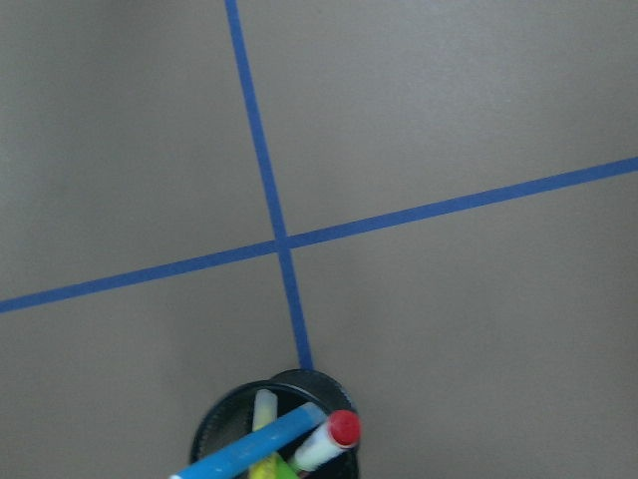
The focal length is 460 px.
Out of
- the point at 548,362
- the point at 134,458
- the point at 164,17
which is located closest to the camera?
the point at 548,362

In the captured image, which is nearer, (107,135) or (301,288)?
(301,288)

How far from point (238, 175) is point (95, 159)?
5.05 inches

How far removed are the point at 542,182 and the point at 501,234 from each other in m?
0.049

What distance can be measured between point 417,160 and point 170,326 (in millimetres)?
230

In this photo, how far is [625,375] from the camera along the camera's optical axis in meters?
0.310

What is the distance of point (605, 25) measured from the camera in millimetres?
353

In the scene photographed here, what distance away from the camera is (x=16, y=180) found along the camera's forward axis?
39.8 centimetres

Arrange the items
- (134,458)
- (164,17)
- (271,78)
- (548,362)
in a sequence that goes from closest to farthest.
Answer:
(548,362), (134,458), (271,78), (164,17)

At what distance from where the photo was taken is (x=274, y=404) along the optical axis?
0.262m

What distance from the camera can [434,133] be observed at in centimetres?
35.6

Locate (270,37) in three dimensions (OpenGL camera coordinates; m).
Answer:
(-0.041, 0.169, -0.388)

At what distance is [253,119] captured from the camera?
377mm

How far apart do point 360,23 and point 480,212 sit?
0.603ft

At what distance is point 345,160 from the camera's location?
1.185 feet

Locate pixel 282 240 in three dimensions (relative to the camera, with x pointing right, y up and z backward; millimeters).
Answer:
(-29, -2, -357)

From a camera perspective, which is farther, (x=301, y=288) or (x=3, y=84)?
(x=3, y=84)

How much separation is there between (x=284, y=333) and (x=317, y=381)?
4.8 cm

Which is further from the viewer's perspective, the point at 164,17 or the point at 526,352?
the point at 164,17

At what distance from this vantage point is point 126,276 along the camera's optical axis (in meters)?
0.369

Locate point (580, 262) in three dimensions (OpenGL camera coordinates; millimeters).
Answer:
(185, -18, -326)

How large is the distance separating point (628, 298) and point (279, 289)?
247 millimetres

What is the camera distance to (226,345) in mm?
349
